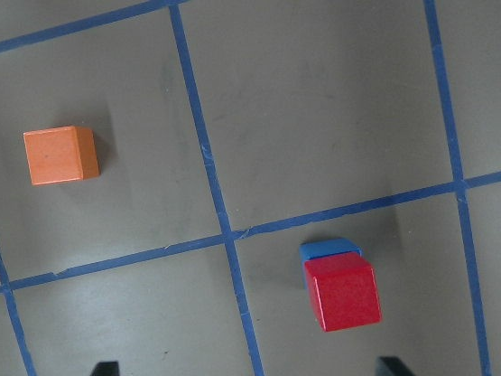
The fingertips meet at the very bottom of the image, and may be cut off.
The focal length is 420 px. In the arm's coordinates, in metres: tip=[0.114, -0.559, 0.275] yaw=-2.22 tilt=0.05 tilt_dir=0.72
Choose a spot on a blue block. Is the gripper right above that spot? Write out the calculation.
Blue block: pixel (311, 250)
Where the gripper would land: (240, 250)
Offset right in the picture ≈ 0.068 m
Offset up in the picture ≈ 0.004 m
Picture right, in the arm's axes = (cos(yaw), sin(yaw)) = (cos(-2.22), sin(-2.22)) = (-0.605, -0.797)
Picture up, in the arm's axes = (-sin(yaw), cos(yaw)) = (0.797, -0.605)
Move = offset right × picture right + offset up × picture up = 0.068 × (-0.605, -0.797) + 0.004 × (0.797, -0.605) = (-0.038, -0.057) m
Target = tip + move = (0.114, -0.559) + (-0.038, -0.057) = (0.076, -0.616) m
Length of the move = √((-0.038)² + (-0.057)²) = 0.069 m
Lined up (within 0.02 m)? 0.069 ≥ 0.02, so no
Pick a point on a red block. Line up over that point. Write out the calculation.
Red block: pixel (341, 282)
Where the gripper would land: (240, 250)
Offset right in the picture ≈ 0.081 m
Offset up in the picture ≈ -0.010 m
Picture right, in the arm's axes = (cos(yaw), sin(yaw)) = (cos(-2.22), sin(-2.22)) = (-0.605, -0.797)
Picture up, in the arm's axes = (-sin(yaw), cos(yaw)) = (0.797, -0.605)
Move = offset right × picture right + offset up × picture up = 0.081 × (-0.605, -0.797) + (-0.010) × (0.797, -0.605) = (-0.057, -0.059) m
Target = tip + move = (0.114, -0.559) + (-0.057, -0.059) = (0.057, -0.618) m
Length of the move = √((-0.057)² + (-0.059)²) = 0.082 m
Lined up to begin with (within 0.02 m)? 0.082 ≥ 0.02, so no
